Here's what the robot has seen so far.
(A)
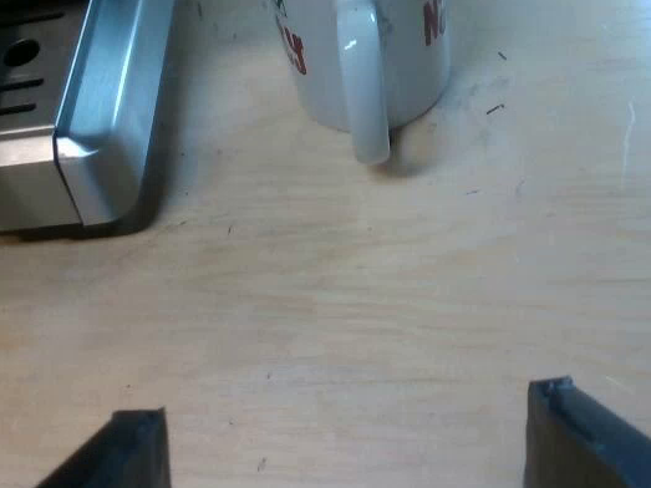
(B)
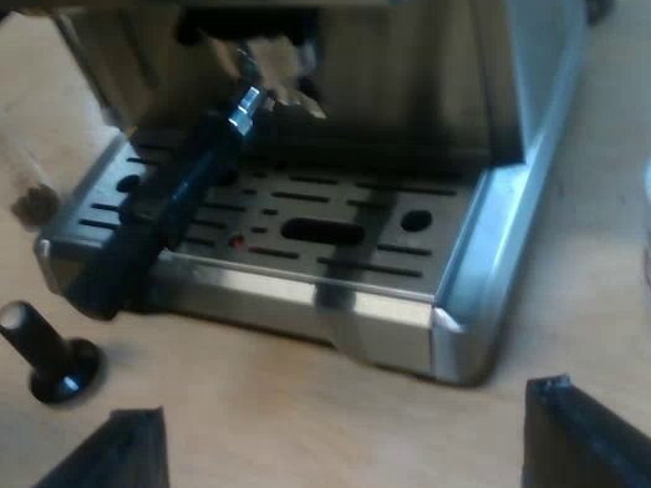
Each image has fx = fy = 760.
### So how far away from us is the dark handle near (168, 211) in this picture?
Around 35.2 cm.

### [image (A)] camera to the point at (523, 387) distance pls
Around 29.1 cm.

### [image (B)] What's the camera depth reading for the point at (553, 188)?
Around 51.8 cm.

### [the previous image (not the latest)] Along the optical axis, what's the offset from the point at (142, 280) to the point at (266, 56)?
Around 7.6 cm.

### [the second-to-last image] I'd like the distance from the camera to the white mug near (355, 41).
Around 30.7 cm.

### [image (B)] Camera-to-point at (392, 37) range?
Around 43.3 cm.

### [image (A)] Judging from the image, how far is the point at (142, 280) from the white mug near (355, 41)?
Around 14.5 cm.

